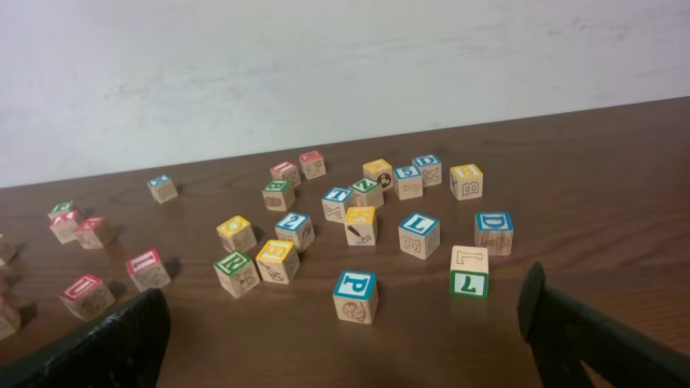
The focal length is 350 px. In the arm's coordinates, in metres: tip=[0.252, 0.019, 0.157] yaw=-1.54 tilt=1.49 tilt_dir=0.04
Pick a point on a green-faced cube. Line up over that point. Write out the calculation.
Green-faced cube: pixel (469, 268)
Where the gripper would land: below the picture
Offset right in the picture ≈ 0.081 m
Offset up in the picture ≈ 0.154 m
Picture right, in the arm's axes = (cos(yaw), sin(yaw)) = (cos(-1.54), sin(-1.54)) = (0.031, -1.000)
Picture up, in the arm's axes = (-sin(yaw), cos(yaw)) = (1.000, 0.031)
Move = offset right · picture right + offset up · picture up = 0.081 · (0.031, -1.000) + 0.154 · (1.000, 0.031) = (0.157, -0.076) m
Goal = tip + move = (0.252, 0.019) + (0.157, -0.076) = (0.409, -0.057) m
Length of the move = √(0.157² + (-0.076)²) = 0.174 m
Lined up before the move (within 0.02 m)? 0.174 ≥ 0.02, so no
